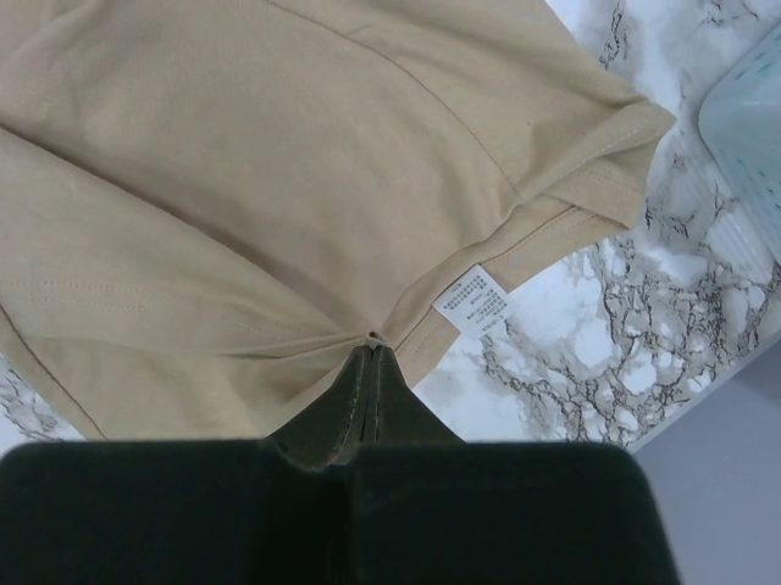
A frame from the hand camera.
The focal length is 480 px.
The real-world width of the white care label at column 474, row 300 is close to 3 centimeters.
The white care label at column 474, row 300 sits 24 centimeters from the camera.
